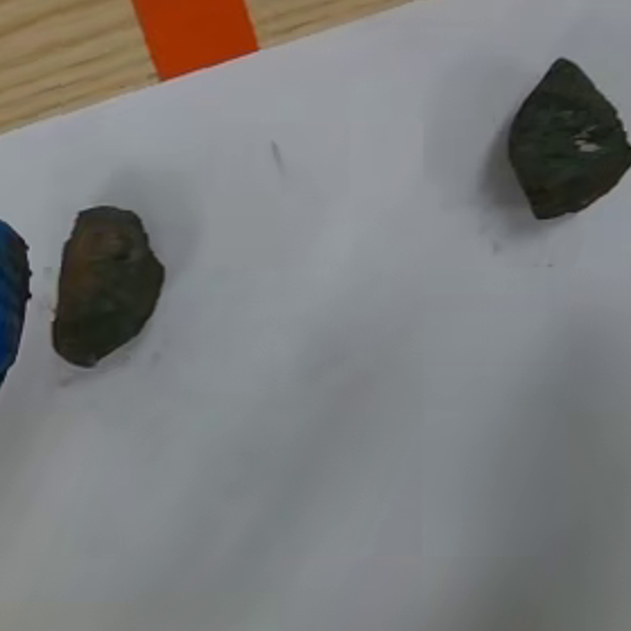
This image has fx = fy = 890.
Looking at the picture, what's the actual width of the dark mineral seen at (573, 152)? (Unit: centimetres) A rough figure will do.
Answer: 2 cm
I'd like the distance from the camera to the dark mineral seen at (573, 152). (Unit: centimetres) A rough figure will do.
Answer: 16 cm
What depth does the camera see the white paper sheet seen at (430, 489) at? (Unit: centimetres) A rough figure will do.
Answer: 19 cm
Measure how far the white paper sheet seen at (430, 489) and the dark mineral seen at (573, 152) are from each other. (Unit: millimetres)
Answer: 78 mm
